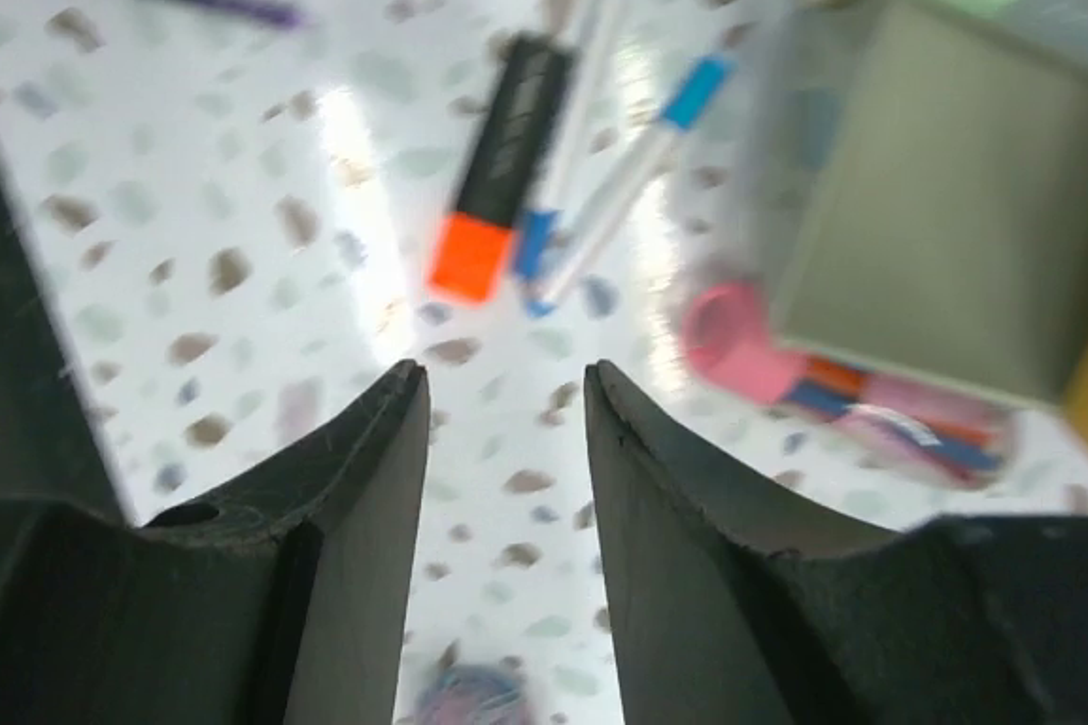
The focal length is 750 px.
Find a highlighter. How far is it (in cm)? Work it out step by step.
Location: (516, 131)
Endpoints: (457, 297), (545, 38)
Apparent span = sqrt((545 - 457)^2 + (297 - 38)^2) = 274 px
True span ≈ 10.5 cm
Distance from the camera = focal length * true span / apparent span = 750 * 10.5 / 274 = 28.7 cm
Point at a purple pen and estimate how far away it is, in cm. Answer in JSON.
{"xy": [272, 12], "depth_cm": 28.2}
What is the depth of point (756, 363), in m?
0.278
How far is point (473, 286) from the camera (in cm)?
29.8
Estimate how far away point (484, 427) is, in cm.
33.4
